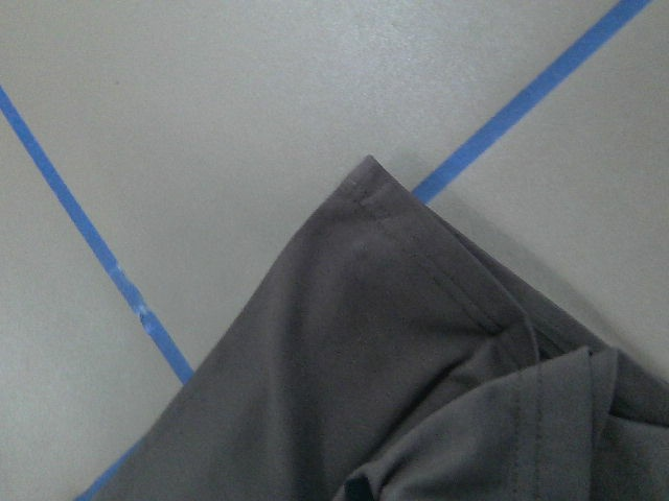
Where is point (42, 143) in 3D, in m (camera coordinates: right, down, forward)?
(-0.195, -0.070, 0.320)

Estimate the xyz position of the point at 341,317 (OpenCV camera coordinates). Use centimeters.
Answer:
(0.3, 3.5, 24.4)

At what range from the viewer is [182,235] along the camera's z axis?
280 mm

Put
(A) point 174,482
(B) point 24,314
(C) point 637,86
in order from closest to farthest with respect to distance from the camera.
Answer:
(C) point 637,86 < (A) point 174,482 < (B) point 24,314

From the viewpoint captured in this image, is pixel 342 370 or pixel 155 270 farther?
pixel 155 270

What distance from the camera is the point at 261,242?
0.864 feet

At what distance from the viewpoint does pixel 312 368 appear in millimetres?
246

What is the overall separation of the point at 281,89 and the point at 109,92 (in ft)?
0.395

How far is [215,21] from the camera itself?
0.947ft

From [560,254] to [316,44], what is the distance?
16.9 centimetres

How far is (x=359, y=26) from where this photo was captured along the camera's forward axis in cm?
26.1

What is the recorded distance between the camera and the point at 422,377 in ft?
0.746

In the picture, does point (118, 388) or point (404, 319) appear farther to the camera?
point (118, 388)

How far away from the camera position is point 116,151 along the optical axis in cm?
30.0

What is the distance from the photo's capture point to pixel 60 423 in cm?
29.3

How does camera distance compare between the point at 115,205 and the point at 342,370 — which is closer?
the point at 342,370

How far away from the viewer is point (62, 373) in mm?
296

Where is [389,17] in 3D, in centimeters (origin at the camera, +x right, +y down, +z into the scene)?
(2.8, -12.3, 25.7)

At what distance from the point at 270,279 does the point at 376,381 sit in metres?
0.076

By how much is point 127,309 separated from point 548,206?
9.34 inches

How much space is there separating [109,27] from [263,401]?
0.257 meters

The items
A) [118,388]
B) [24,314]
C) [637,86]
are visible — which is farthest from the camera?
[24,314]

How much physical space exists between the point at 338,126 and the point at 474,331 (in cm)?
12.5
